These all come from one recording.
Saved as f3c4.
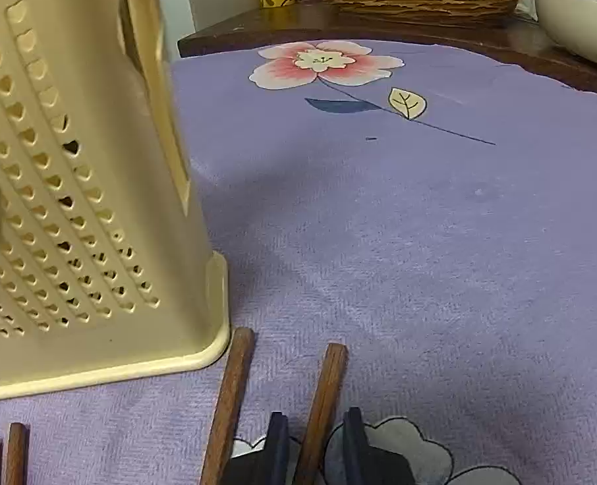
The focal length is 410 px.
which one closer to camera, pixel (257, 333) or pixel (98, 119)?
pixel (98, 119)

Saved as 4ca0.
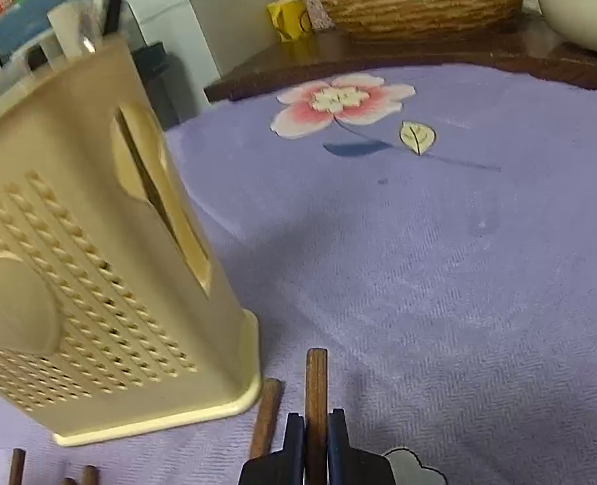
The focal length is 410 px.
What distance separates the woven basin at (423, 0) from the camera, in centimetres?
50.9 centimetres

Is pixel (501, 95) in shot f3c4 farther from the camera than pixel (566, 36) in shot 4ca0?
no

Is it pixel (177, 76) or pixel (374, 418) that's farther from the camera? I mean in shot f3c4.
pixel (177, 76)

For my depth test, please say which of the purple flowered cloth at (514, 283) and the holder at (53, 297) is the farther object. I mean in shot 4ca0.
the purple flowered cloth

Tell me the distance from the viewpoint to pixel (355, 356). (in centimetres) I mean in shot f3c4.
14.0 centimetres

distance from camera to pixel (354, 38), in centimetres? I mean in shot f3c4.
54.9 centimetres

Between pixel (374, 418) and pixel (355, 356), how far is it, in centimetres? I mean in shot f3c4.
2.5 centimetres

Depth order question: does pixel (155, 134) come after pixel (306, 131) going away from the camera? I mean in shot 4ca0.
no

